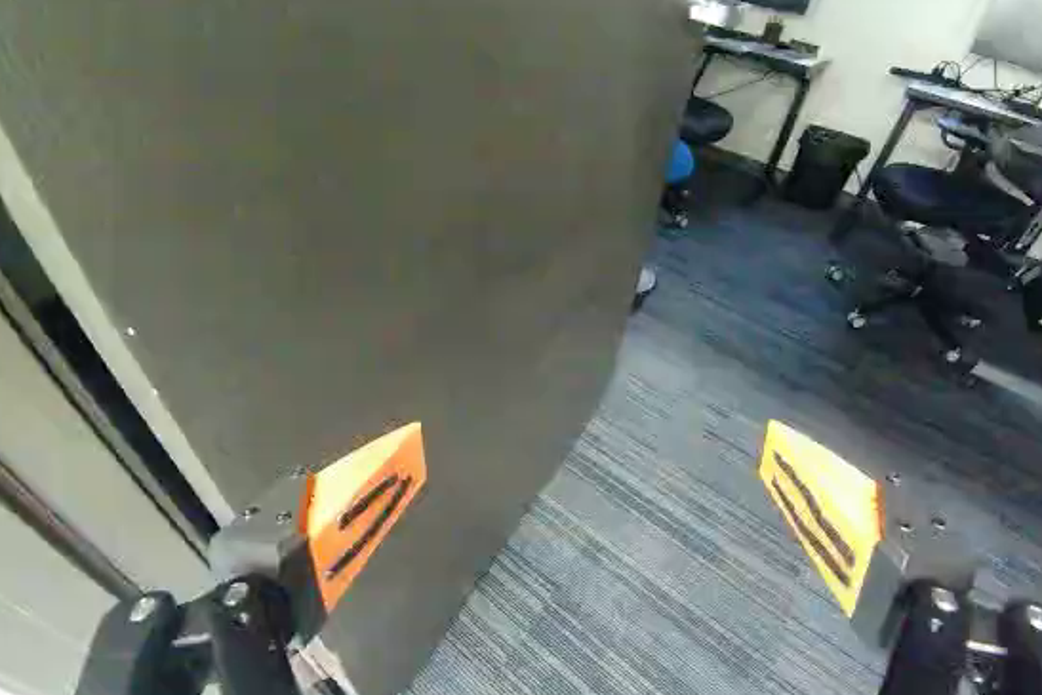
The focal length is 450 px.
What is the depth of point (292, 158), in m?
0.233
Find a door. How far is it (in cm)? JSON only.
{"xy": [397, 143], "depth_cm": 28.7}
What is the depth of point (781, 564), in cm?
105.6
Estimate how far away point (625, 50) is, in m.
0.527
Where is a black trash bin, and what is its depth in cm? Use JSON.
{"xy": [825, 164], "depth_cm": 262.3}
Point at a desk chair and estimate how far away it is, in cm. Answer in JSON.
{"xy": [955, 197], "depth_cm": 160.0}
